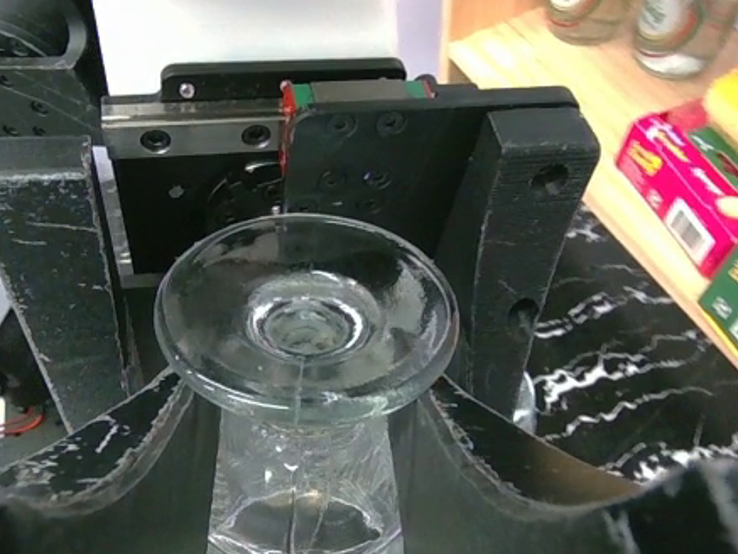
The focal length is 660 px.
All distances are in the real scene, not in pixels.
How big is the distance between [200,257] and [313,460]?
0.044 m

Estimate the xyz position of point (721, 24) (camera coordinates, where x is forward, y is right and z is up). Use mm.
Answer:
(474, 244, 175)

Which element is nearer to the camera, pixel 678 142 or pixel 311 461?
pixel 311 461

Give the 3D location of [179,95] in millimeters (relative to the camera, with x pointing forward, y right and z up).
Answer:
(128, -38, 36)

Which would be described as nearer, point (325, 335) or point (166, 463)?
point (166, 463)

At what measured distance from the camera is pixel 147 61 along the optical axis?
0.408ft

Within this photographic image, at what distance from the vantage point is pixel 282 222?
136mm

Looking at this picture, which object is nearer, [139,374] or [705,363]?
[139,374]

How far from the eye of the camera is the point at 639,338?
25.21 inches

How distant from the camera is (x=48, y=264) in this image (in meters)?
0.116

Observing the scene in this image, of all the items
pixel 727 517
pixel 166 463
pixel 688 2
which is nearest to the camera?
pixel 727 517

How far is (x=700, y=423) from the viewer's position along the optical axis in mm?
593

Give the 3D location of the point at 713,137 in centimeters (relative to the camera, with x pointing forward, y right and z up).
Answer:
(42.5, 21.3, 8.7)

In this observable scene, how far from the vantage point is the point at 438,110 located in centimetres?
13.1

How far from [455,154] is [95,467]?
9.5 cm

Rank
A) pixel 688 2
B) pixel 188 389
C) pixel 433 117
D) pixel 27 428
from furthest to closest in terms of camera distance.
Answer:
1. pixel 27 428
2. pixel 688 2
3. pixel 433 117
4. pixel 188 389

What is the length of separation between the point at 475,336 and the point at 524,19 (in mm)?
489

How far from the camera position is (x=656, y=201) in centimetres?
44.2

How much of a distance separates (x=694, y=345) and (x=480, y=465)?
24.62 inches

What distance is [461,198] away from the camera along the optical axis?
0.147 metres

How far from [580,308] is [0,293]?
52.4cm

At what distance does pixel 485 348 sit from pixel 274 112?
6.9cm

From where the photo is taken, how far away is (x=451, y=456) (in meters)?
0.084
